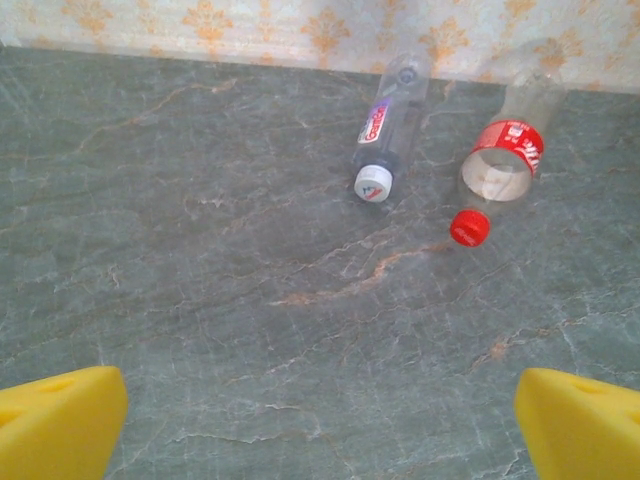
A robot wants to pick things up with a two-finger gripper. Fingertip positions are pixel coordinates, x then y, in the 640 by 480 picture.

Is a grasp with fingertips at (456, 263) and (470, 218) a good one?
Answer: Yes

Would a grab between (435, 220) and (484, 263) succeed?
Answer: Yes

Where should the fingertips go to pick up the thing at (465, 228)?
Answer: [[427, 223], [497, 253]]

